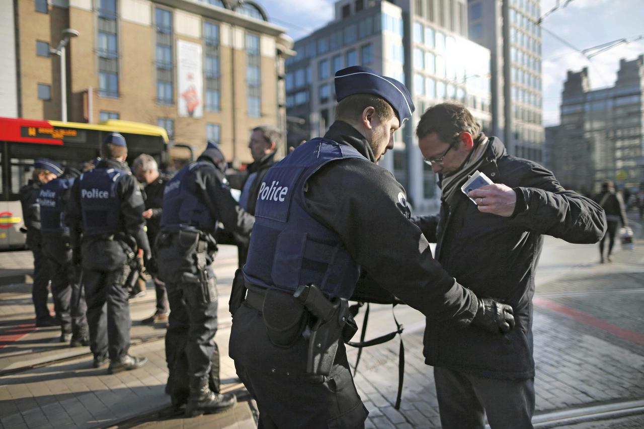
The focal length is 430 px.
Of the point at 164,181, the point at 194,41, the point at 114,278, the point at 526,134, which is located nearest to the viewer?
the point at 114,278

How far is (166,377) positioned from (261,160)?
215 centimetres

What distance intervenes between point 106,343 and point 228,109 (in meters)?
33.8

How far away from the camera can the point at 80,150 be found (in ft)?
39.9

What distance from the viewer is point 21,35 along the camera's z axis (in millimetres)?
22141

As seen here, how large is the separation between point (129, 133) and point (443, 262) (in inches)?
524

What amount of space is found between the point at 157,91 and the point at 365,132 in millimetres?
34008

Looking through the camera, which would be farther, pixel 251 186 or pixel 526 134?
pixel 526 134

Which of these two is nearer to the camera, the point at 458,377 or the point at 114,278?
the point at 458,377

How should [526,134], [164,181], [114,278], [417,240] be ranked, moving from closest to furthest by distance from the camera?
[417,240] < [114,278] < [164,181] < [526,134]

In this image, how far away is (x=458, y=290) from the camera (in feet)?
5.08

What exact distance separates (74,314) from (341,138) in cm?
438

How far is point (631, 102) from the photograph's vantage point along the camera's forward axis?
58875mm

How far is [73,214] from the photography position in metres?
4.29

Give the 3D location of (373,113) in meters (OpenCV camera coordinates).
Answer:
(0.20, -0.40, 1.69)

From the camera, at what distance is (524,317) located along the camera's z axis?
6.28 ft

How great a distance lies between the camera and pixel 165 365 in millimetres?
4109

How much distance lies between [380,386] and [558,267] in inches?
278

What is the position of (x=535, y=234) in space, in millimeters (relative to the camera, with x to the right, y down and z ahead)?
(951, 87, 1917)

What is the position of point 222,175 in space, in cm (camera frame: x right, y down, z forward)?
(-78, -30, 338)

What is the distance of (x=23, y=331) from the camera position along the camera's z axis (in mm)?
5238

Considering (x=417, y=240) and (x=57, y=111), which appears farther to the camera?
(x=57, y=111)

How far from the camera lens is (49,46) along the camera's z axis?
976 inches
